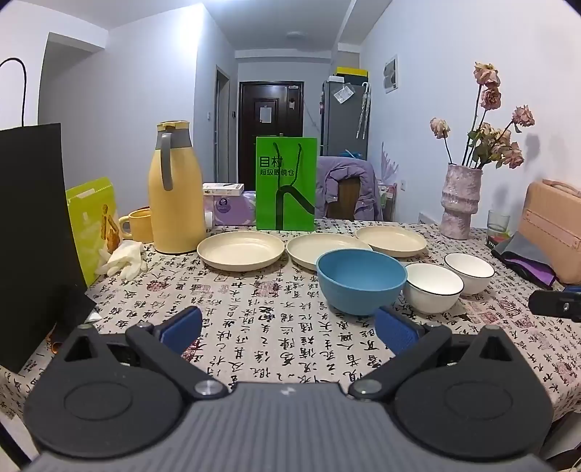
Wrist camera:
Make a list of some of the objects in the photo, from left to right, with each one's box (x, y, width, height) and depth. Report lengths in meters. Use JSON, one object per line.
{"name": "yellow-green bag", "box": [66, 177, 55, 110], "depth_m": 0.487}
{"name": "white glove", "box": [95, 240, 52, 41], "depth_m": 0.527}
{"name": "yellow mug", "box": [119, 207, 35, 37], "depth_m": 0.669}
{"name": "yellow thermos jug", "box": [149, 121, 57, 134], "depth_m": 0.584}
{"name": "beige plate", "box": [197, 231, 88, 41], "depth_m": 0.659}
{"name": "purple tissue pack", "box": [212, 191, 44, 35], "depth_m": 0.830}
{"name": "green paper bag", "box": [256, 137, 61, 94], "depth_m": 0.761}
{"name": "beige plate", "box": [287, 233, 85, 37], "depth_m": 0.674}
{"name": "blue bowl", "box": [317, 249, 90, 67], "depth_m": 0.488}
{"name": "beige plate", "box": [356, 226, 71, 32], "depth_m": 0.748}
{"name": "white bowl", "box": [403, 263, 61, 51], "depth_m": 0.455}
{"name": "pink flower vase", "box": [440, 164, 42, 76], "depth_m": 0.740}
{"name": "white bowl", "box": [444, 253, 51, 42], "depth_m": 0.488}
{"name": "clear drinking glass", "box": [487, 210, 23, 26], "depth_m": 0.735}

